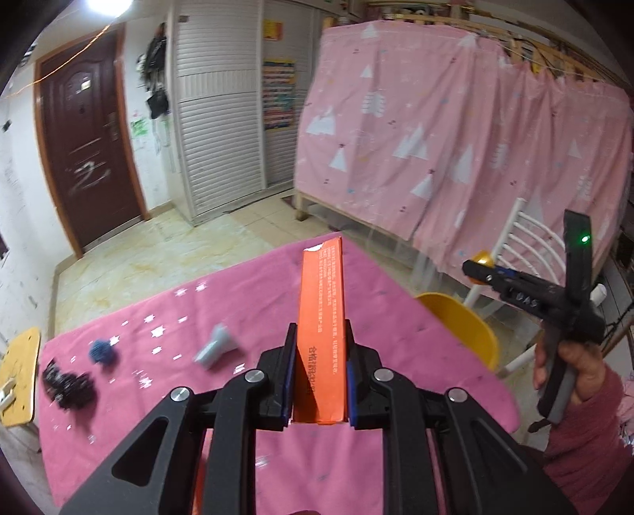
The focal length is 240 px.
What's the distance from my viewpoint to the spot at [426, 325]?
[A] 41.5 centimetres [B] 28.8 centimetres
B
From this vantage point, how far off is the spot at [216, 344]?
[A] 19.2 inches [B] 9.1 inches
B
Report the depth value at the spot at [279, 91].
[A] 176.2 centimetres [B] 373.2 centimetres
A
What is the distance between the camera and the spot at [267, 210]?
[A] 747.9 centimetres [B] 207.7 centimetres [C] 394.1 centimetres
B
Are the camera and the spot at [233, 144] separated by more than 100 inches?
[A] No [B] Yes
A
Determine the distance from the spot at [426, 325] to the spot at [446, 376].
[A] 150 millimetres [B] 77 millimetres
B
